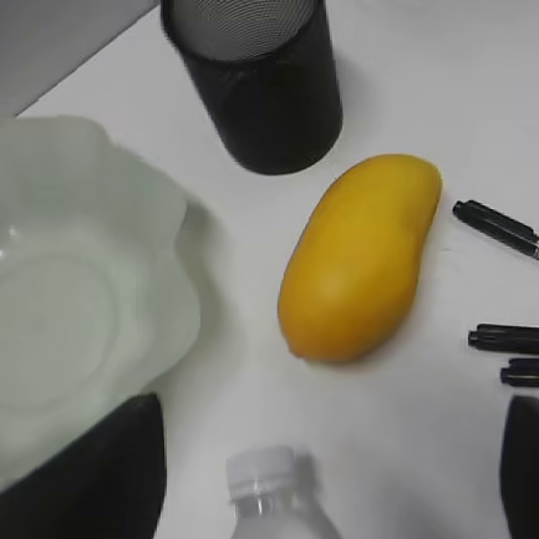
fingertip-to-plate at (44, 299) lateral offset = Left 16.4 cm.
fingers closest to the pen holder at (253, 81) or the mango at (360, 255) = The mango.
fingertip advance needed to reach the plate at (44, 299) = 23.3 cm.
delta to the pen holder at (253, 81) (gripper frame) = Left 3.4 cm, then up 5.8 cm, then forward 20.6 cm.
